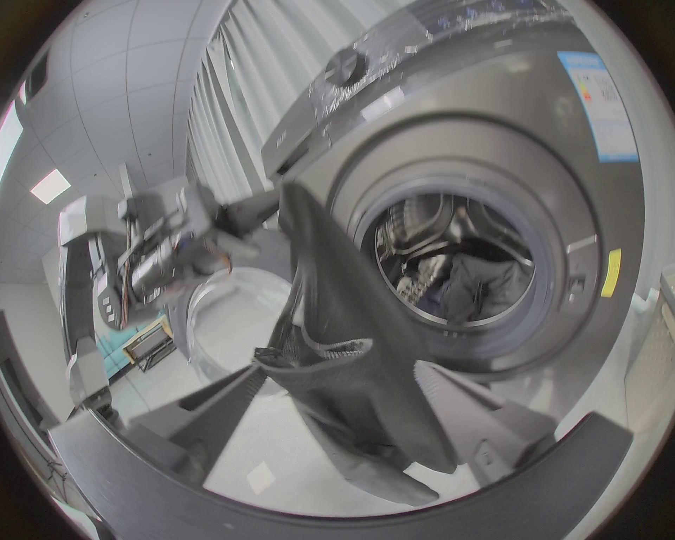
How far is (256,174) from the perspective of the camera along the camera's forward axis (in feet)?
3.90

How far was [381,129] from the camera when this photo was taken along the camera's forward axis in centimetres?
18.9

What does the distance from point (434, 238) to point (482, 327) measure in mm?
295

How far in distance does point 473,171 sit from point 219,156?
6.050 feet

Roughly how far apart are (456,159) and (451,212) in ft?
0.99

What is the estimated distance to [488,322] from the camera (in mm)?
271

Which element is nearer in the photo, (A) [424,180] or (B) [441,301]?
(A) [424,180]

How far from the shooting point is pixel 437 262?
53.7cm

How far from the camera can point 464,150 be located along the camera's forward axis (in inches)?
5.92

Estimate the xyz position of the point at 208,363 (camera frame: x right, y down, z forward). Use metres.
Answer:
(-0.335, 0.244, 0.375)

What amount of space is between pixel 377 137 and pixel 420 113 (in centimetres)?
6.4

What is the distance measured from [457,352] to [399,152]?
0.35 meters

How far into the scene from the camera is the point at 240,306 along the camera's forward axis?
362 millimetres

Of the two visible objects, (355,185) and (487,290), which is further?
(487,290)

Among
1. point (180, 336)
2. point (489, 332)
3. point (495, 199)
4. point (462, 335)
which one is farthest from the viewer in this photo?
point (180, 336)

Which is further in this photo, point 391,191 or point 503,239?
point 503,239

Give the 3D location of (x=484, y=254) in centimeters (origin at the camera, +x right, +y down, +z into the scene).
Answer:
(39.8, -4.0, 40.9)

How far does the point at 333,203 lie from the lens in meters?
0.32

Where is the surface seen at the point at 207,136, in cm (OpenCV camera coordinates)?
(-125.7, -127.7, 126.6)

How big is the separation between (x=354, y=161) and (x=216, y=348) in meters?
0.49

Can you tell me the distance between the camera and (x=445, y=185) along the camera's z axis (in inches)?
7.10

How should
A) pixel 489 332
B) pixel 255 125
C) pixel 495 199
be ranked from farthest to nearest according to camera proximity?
pixel 255 125, pixel 489 332, pixel 495 199

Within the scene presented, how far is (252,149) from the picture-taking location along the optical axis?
107.6cm
